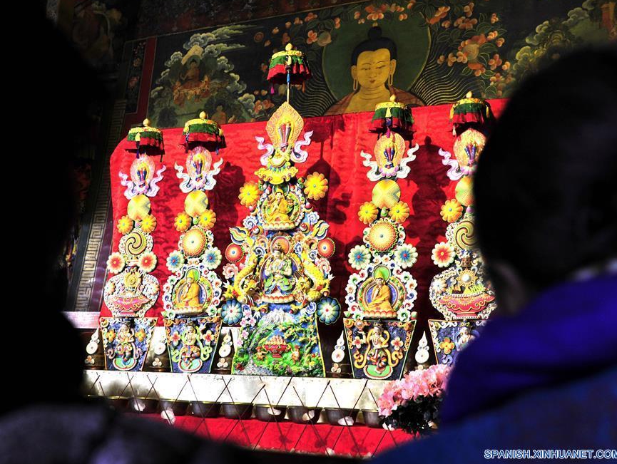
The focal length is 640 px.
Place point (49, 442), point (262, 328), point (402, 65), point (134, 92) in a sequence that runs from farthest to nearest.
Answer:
1. point (134, 92)
2. point (402, 65)
3. point (262, 328)
4. point (49, 442)

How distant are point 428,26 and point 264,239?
109 inches

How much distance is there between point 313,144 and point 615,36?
265cm

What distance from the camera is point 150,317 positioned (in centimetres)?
542

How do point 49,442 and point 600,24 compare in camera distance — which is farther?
point 600,24

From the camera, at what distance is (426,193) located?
4.76 m

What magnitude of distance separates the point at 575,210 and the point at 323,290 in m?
4.15

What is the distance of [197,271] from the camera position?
17.3 feet

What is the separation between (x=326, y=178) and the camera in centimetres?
511

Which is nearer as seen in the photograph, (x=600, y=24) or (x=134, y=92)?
(x=600, y=24)

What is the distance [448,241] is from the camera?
4569mm

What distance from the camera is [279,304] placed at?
488 centimetres

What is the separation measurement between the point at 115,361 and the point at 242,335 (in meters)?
1.25

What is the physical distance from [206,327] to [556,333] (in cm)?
472

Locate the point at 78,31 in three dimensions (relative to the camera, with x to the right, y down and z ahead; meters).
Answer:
(-2.86, -2.51, 7.97)

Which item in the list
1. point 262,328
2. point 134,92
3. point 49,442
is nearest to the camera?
point 49,442

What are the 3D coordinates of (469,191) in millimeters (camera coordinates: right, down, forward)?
(1153, -291, 4568)

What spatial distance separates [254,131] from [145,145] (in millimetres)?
936

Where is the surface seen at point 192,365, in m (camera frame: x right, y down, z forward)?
(-0.93, 1.06, 5.09)

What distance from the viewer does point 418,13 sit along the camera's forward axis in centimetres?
621

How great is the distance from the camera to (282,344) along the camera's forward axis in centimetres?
476

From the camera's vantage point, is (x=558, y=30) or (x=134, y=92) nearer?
(x=558, y=30)

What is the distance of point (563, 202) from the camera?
23.4 inches
